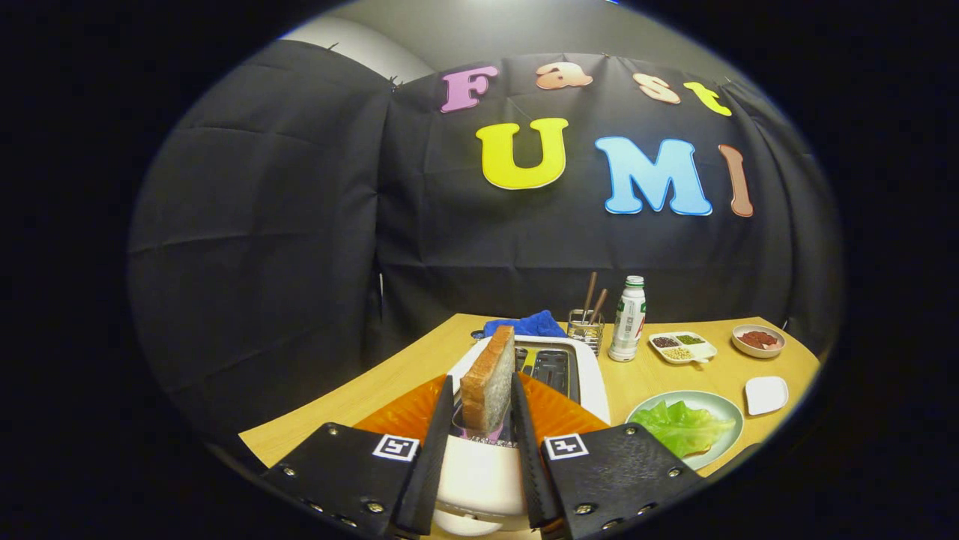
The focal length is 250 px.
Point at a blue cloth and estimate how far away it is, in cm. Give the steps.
Location: (537, 325)
Edge pixels: (485, 323), (557, 324)
Span in the image = √((557 − 485)² + (324 − 323)²) = 72 px
Actual span ≈ 16.2 cm
Distance = focal length × actual span / span in the image = 250 × 16.2 / 72 = 56.2 cm
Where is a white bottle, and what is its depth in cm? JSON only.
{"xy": [631, 310], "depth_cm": 42.9}
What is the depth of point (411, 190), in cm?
85.5
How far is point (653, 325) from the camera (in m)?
0.628
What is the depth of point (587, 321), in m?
0.521
